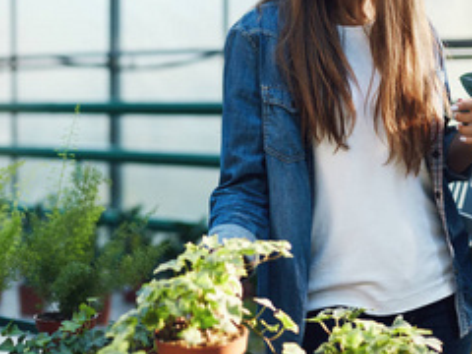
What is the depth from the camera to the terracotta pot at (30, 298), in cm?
279.2
